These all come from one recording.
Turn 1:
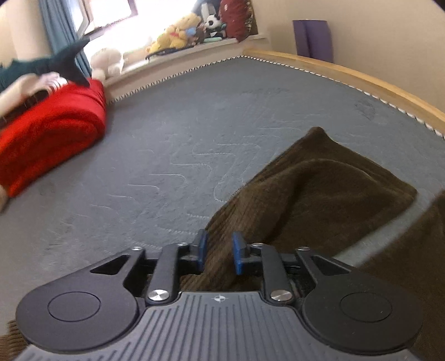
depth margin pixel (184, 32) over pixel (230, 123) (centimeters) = 53.6
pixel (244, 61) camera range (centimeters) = 116.1
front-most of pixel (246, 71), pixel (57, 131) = pixel (57, 131)
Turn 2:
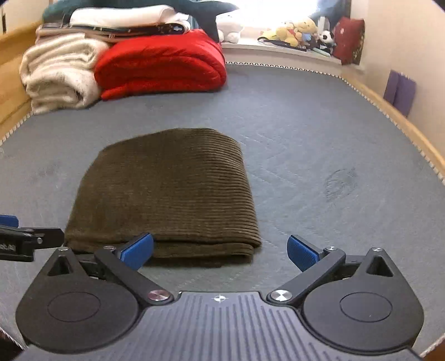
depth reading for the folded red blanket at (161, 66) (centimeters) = 72.7
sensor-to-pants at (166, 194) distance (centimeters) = 34.9
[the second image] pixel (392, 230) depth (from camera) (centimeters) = 34.0
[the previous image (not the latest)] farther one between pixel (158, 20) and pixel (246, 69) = pixel (158, 20)
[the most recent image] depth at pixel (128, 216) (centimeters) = 32.1
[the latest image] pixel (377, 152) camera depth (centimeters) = 54.8
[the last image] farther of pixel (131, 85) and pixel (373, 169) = pixel (131, 85)
